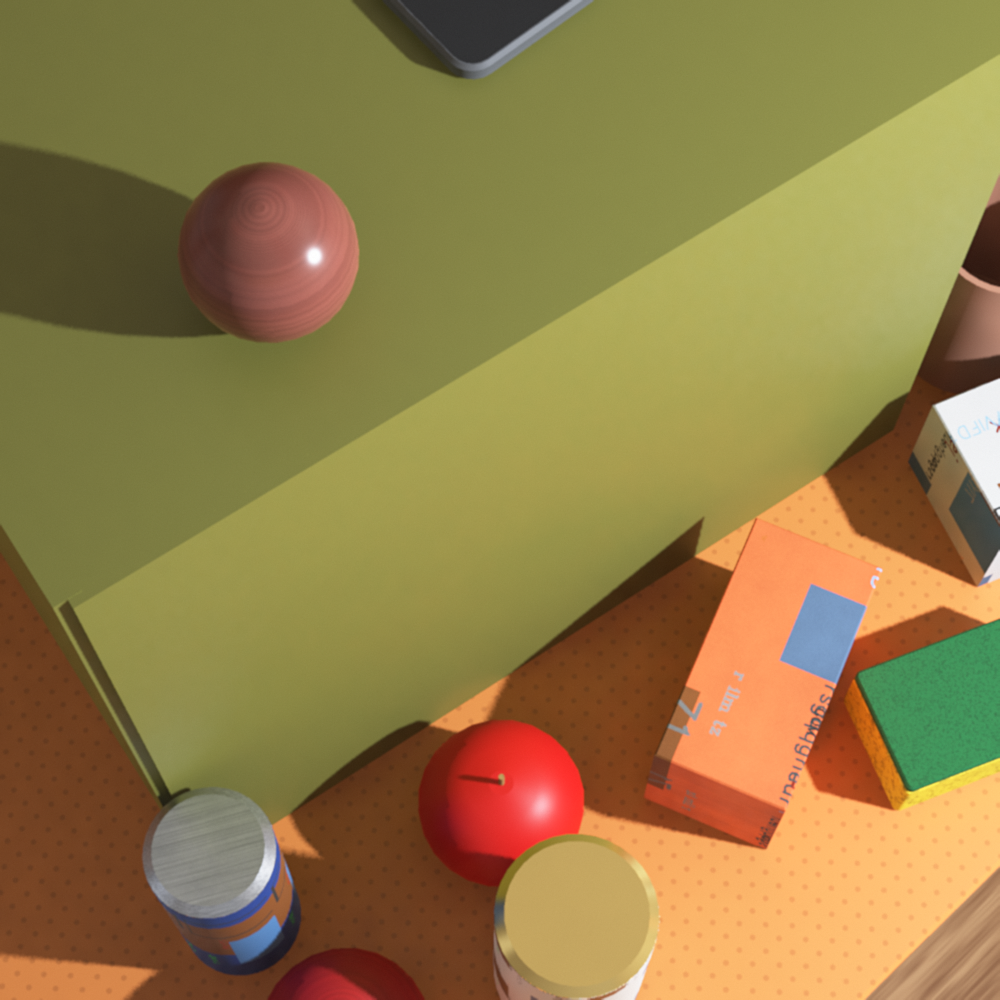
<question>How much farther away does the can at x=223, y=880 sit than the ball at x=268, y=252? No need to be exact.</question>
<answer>201 mm</answer>
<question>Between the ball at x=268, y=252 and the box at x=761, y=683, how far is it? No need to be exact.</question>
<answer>381 mm</answer>
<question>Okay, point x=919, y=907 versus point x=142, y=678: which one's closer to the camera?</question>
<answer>Point x=142, y=678</answer>
